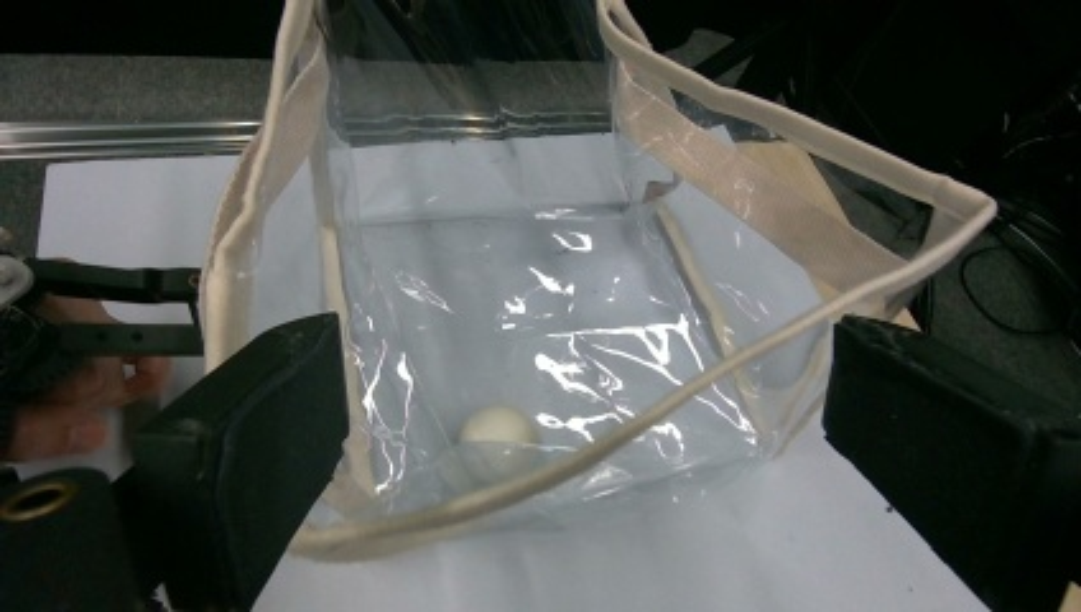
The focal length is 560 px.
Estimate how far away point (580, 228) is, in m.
0.402
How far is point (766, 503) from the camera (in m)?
0.325
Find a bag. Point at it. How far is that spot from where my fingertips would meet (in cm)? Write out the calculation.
Where the fingertips would meet: pixel (583, 337), depth ≈ 11.2 cm
Bag: pixel (582, 256), depth ≈ 39.1 cm
Ahead = object depth - fingertip depth = 39.1 - 11.2 = 27.9 cm
Right of the fingertips ≈ 2.1 cm
Down from the fingertips ≈ -4.1 cm
Distance = √(ahead² + right² + down²) = √(27.9² + 2.1² + (-4.1)²) = 28.3 cm
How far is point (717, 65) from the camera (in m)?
1.300
